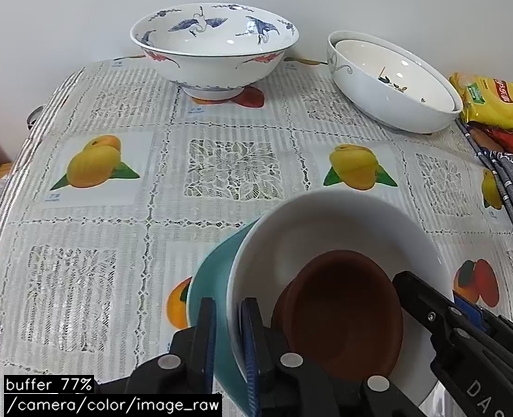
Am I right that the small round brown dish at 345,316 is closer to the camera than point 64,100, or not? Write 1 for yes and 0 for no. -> 1
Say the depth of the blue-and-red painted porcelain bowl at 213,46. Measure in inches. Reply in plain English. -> I'd estimate 13.0 inches.
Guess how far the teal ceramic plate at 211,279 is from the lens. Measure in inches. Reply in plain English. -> 5.9 inches.
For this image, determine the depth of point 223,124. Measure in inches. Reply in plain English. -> Around 10.9 inches.
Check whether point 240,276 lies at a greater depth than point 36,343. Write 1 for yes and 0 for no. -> 0
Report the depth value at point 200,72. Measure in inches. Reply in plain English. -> I'd estimate 9.2 inches.
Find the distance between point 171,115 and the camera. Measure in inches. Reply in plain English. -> Roughly 10.9 inches from the viewpoint.
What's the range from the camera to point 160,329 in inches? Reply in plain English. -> I'd say 6.4 inches.
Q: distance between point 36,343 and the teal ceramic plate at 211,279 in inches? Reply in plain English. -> roughly 5.6 inches
